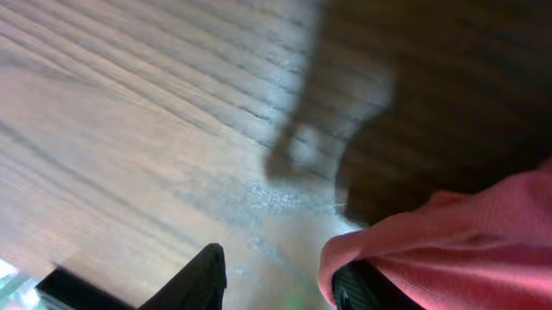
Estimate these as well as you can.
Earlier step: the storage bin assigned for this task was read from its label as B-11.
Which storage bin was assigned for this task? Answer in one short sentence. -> The assigned storage bin was B-11.
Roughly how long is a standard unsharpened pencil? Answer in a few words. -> About 19 centimetres
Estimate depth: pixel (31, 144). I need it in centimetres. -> 16.5
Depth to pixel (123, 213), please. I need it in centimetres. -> 16.7
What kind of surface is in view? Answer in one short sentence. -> It is a surface with a wood grain, like a wooden table.
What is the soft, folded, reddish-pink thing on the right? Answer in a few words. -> A piece of fabric
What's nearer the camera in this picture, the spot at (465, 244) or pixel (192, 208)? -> spot at (465, 244)
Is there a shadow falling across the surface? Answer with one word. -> Yes
